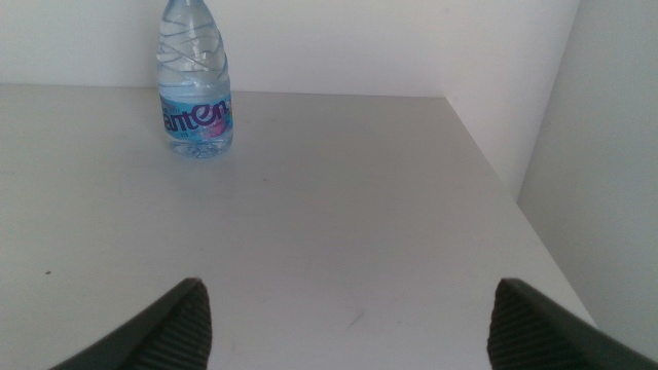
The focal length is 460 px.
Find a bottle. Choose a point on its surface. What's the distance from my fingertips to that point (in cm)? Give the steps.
Where the fingertips would meet: at (350, 312), depth ≈ 11.9 cm
Bottle: at (192, 63), depth ≈ 42.5 cm
Ahead = object depth - fingertip depth = 42.5 - 11.9 = 30.6 cm
Right of the fingertips ≈ -12.5 cm
Down from the fingertips ≈ -14.5 cm
Distance = √(ahead² + right² + down²) = √(30.6² + (-12.5)² + (-14.5)²) = 36.1 cm
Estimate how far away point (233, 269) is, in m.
0.337
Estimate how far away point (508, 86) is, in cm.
66.3
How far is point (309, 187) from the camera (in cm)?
44.0
